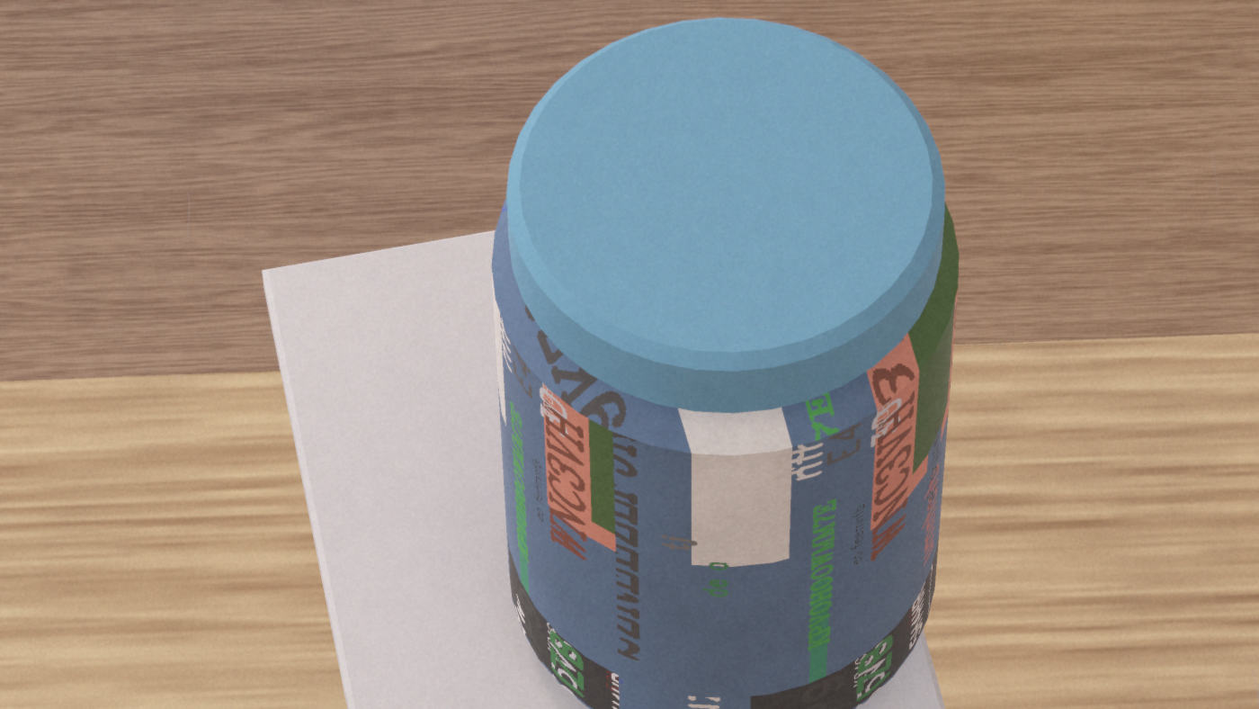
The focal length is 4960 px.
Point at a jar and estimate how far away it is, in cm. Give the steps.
Pixel: (724, 371)
Endpoints: (497, 363), (951, 363)
Apparent size = 951 - 497 = 454 px
Real size ~ 7.0 cm
Depth = focal length * real size / apparent size = 4960 * 7.0 / 454 = 76.5 cm
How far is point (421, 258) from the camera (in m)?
0.873
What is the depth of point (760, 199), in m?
0.740
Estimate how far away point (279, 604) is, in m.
1.175
